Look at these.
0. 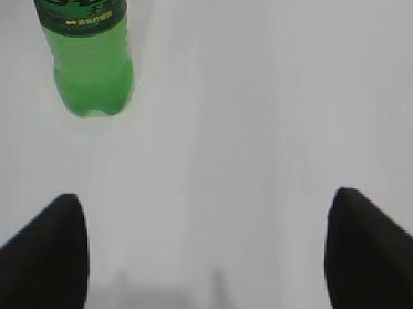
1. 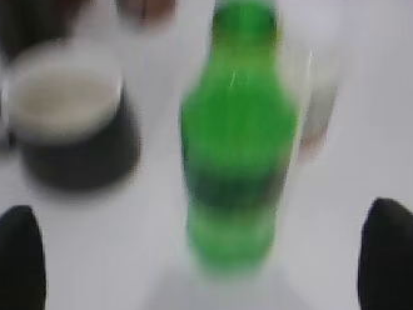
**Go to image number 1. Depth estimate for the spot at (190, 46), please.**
50.7 centimetres

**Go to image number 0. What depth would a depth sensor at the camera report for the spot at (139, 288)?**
34.7 centimetres

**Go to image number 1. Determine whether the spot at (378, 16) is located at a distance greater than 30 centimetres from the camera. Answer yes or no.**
yes

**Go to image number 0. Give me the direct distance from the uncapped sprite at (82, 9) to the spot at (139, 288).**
17.5 centimetres

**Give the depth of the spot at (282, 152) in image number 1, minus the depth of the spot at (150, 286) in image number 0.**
-7.2 centimetres

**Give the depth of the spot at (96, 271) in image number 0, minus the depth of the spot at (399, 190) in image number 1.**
-7.2 centimetres

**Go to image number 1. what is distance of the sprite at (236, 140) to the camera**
26.9 centimetres

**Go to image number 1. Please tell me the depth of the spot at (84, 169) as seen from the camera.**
39.9 centimetres

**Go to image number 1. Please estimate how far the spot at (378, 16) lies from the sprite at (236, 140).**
30.2 centimetres

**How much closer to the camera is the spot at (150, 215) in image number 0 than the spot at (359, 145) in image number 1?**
7.1 centimetres

